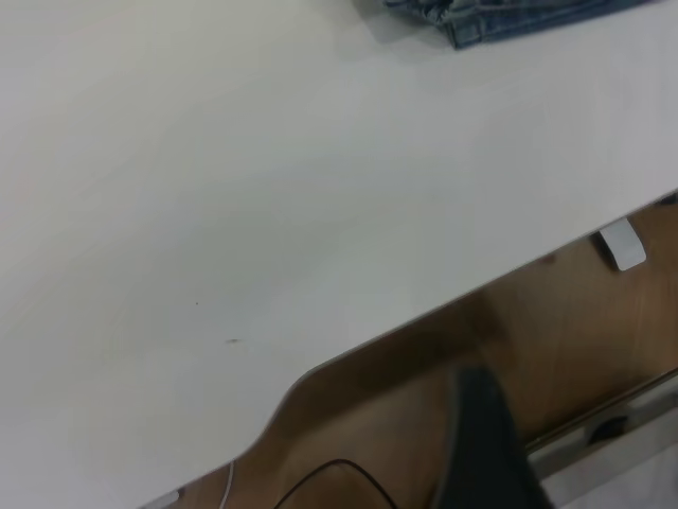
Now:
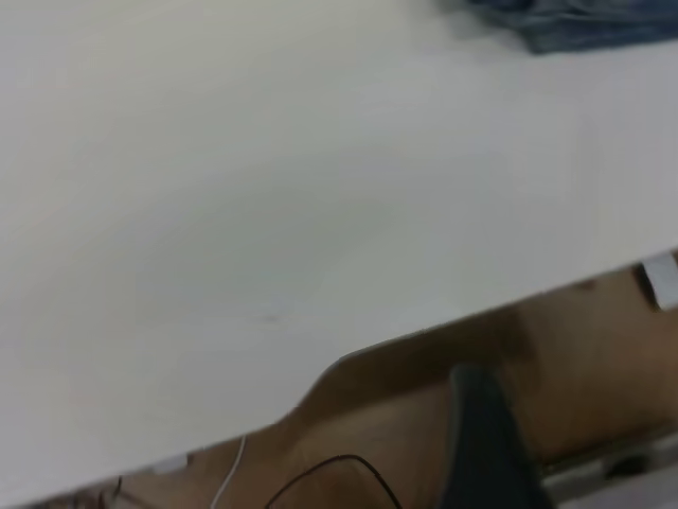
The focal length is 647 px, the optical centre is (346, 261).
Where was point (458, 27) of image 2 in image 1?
[378, 31]
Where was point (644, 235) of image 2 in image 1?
[586, 213]
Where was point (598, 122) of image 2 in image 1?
[527, 108]
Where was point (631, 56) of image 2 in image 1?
[551, 39]
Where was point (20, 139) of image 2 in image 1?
out of view
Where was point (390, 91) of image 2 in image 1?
[320, 103]
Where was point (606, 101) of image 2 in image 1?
[532, 86]
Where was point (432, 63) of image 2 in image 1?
[358, 70]
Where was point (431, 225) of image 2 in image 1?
[379, 231]
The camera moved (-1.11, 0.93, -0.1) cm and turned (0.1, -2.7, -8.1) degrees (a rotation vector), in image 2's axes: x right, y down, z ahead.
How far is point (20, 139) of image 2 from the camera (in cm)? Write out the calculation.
Match in image 1: out of view, so can't triangulate
Depth ≈ 44.0 cm
